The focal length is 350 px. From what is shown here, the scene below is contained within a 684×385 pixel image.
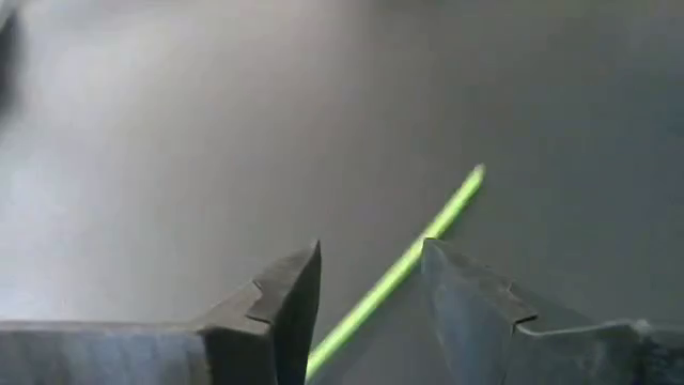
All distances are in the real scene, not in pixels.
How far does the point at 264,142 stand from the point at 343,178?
0.057 metres

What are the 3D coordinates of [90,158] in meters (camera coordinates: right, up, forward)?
(-0.168, 0.024, 0.227)

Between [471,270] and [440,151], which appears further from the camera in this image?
[440,151]

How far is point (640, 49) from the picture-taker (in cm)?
20.6

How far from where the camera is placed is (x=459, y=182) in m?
0.180

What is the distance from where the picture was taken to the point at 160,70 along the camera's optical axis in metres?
0.261

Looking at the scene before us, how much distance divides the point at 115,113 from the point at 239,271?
0.534ft

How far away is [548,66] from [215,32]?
0.795 ft

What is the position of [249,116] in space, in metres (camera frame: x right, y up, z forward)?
(-0.061, 0.052, 0.225)

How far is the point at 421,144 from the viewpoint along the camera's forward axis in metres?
0.195

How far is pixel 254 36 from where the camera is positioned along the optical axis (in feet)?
0.870

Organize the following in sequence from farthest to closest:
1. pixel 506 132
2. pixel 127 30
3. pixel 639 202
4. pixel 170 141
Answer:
pixel 127 30
pixel 170 141
pixel 506 132
pixel 639 202

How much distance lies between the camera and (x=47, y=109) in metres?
0.258

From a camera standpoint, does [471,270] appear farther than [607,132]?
No

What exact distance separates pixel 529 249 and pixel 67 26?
40.9 centimetres

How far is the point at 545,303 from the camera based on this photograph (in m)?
0.067

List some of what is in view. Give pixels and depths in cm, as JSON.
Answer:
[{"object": "green stem", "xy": [401, 273], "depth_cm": 16.0}]

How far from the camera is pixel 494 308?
65mm
